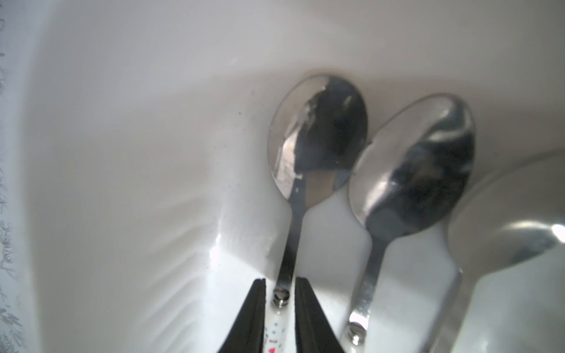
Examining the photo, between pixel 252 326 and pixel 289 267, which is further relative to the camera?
pixel 289 267

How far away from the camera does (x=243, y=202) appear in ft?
0.320

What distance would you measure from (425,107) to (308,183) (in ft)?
0.155

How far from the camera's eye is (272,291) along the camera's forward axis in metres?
0.103

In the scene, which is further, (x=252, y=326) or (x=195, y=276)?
(x=195, y=276)

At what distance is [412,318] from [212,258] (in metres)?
0.101

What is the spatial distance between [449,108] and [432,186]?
26 millimetres

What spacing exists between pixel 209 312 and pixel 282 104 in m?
0.116

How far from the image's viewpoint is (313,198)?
0.280ft

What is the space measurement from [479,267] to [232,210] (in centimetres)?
10.5

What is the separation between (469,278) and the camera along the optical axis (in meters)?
0.081

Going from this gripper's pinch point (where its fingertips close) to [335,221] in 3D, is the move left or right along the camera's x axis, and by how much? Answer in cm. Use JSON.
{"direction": "right", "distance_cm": 2.5}

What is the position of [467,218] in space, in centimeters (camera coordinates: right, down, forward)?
(6.8, 1.4, 7.2)

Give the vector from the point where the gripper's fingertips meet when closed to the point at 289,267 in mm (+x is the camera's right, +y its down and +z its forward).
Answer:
(4, -8, 3)

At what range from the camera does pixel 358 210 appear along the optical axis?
0.281ft

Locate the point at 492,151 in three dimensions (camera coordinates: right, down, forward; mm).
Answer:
(73, -8, 68)

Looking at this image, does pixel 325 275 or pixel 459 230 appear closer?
pixel 459 230

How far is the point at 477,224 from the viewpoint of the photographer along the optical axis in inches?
2.77

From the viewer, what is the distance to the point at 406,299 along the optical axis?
90mm

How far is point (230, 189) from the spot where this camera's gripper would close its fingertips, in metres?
0.051

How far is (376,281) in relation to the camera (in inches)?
3.56

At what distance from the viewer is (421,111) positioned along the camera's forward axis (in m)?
0.067

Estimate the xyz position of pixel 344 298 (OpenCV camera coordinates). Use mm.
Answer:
(31, 56, 97)

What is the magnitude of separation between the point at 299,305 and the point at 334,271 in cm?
2.7

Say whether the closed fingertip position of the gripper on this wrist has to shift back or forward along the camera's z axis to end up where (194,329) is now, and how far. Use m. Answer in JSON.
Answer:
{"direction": "forward", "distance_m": 0.022}
